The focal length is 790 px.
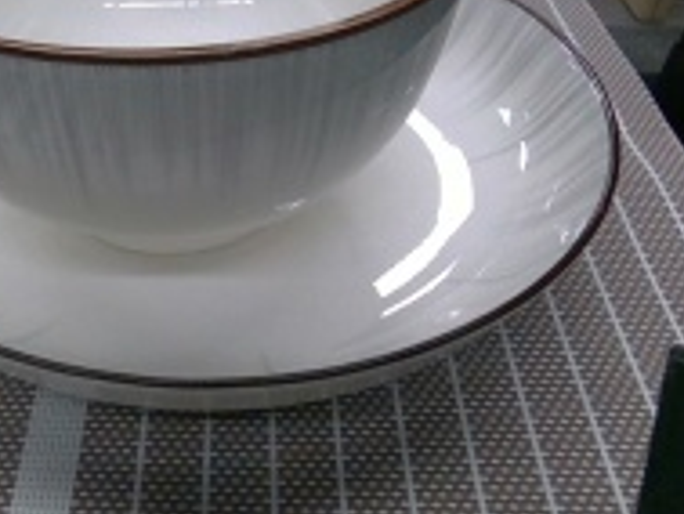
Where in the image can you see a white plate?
[490,269]

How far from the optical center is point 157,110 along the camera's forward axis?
0.114 metres

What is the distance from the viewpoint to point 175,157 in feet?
0.396

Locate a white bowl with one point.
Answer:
(161, 41)

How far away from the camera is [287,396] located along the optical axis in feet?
0.430

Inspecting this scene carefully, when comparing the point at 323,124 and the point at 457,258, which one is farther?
the point at 457,258

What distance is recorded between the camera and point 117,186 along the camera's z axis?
12.5 cm

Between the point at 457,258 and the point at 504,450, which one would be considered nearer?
the point at 504,450

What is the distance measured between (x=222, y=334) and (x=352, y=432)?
0.034 meters

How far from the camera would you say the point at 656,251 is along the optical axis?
207 millimetres

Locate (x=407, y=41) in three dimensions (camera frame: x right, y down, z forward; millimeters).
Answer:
(9, -34, 130)

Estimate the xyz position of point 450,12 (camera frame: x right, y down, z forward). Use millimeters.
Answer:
(17, -40, 140)

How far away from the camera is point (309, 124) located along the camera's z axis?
0.414 ft

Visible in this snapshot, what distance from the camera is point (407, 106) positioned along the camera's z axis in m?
0.151

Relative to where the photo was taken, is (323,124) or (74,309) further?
(74,309)

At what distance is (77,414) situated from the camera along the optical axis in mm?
151

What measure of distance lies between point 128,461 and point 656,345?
116 mm

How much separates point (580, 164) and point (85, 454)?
0.121m
